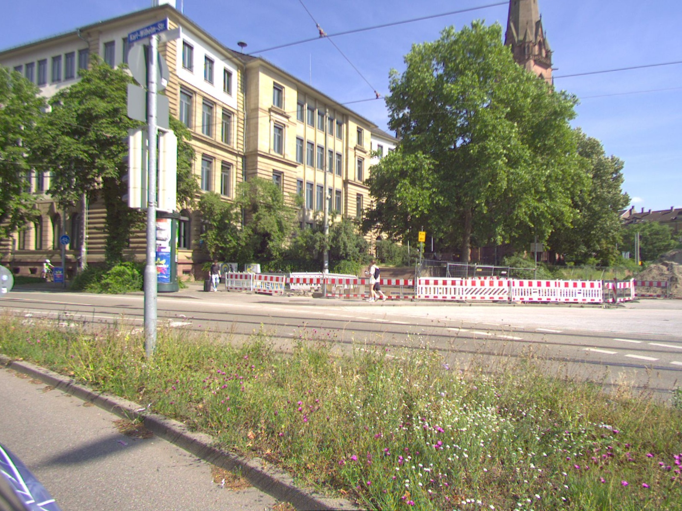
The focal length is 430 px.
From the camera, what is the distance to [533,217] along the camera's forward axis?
35.1 metres

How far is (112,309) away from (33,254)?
1110 inches

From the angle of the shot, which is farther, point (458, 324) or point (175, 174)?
point (458, 324)

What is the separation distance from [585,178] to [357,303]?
24.5 meters

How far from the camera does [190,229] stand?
109 feet

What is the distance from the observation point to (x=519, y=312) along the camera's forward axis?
15.6 m

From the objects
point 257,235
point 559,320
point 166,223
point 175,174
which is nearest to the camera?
point 175,174

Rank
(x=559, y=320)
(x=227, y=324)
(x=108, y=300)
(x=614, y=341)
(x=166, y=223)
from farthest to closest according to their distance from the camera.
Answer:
(x=166, y=223), (x=108, y=300), (x=559, y=320), (x=227, y=324), (x=614, y=341)

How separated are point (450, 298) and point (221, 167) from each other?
2507 centimetres

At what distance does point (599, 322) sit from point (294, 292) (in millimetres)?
16758

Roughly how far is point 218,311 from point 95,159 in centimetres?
1232

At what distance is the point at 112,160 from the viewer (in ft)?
69.5

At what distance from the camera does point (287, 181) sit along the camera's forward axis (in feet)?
136

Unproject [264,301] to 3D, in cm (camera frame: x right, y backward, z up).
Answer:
(-338, -1906, -201)

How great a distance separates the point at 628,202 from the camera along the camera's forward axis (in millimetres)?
39467

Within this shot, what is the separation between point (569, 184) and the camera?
3285cm

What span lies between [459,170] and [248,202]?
53.7 ft

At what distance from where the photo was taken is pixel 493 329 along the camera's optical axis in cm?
1042

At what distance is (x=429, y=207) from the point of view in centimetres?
3115

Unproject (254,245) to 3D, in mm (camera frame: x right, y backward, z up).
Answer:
(-6515, -32165, 699)

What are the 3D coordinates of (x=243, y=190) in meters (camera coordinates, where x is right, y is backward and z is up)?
(-7.19, -31.35, 4.65)

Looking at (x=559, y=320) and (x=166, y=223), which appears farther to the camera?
(x=166, y=223)
